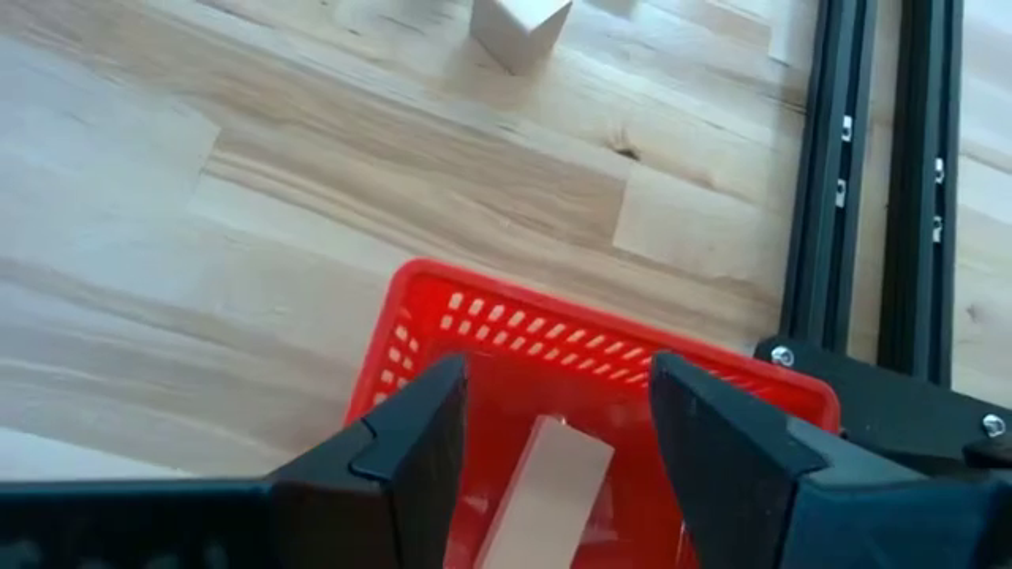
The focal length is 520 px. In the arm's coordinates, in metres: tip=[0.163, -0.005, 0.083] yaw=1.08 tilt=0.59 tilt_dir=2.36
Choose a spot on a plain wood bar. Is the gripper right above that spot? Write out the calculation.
Plain wood bar: pixel (544, 490)
Going straight down, the gripper lands at: (498, 382)
Offset right in the image ≈ 0.014 m
Offset up in the image ≈ -0.038 m
Image right, in the arm's axes = (cos(yaw), sin(yaw)) = (cos(1.08), sin(1.08)) = (0.471, 0.882)
Image up, in the arm's axes = (-sin(yaw), cos(yaw)) = (-0.882, 0.471)
Move = offset right · image right + offset up · image up = 0.014 · (0.471, 0.882) + (-0.038) · (-0.882, 0.471) = (0.040, -0.006) m
Target = tip + move = (0.163, -0.005) + (0.040, -0.006) = (0.203, -0.011) m
Distance to move = √(0.040² + (-0.006)²) = 0.040 m
Lined up (within 0.02 m)? 0.040 ≥ 0.02, so no
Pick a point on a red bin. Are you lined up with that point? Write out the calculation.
Red bin: pixel (473, 323)
Going straight down, the gripper lands at: (498, 382)
Offset right in the image ≈ -0.012 m
Offset up in the image ≈ 0.021 m
Image right, in the arm's axes = (cos(yaw), sin(yaw)) = (cos(1.08), sin(1.08)) = (0.471, 0.882)
Image up, in the arm's axes = (-sin(yaw), cos(yaw)) = (-0.882, 0.471)
Move = offset right · image right + offset up · image up = -0.012 · (0.471, 0.882) + 0.021 · (-0.882, 0.471) = (-0.024, -0.001) m
Target = tip + move = (0.163, -0.005) + (-0.024, -0.001) = (0.139, -0.006) m
Distance to move = √((-0.024)² + (-0.001)²) = 0.024 m
Lined up (within 0.02 m)? 0.024 ≥ 0.02, so no
